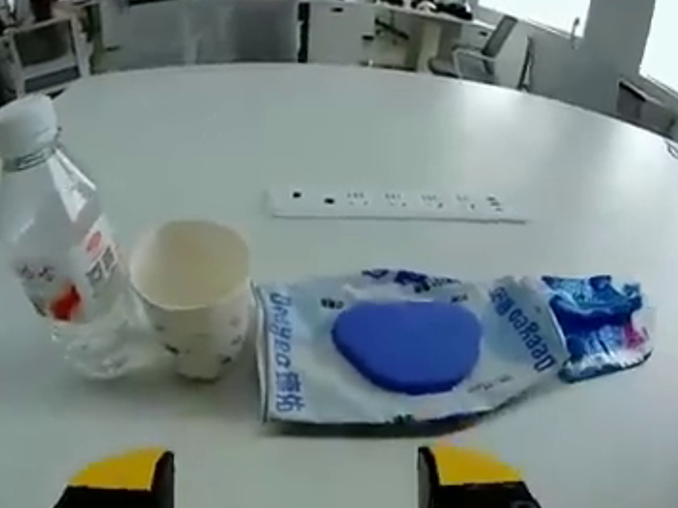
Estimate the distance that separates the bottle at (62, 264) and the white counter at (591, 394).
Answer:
14.1 inches
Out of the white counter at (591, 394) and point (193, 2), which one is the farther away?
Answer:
point (193, 2)
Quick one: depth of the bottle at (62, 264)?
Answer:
6.2 inches
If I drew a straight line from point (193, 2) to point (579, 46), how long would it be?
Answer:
112.7 inches
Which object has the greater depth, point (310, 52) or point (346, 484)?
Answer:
point (310, 52)
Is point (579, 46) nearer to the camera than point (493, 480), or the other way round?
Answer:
point (493, 480)
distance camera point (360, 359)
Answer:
9.7 inches
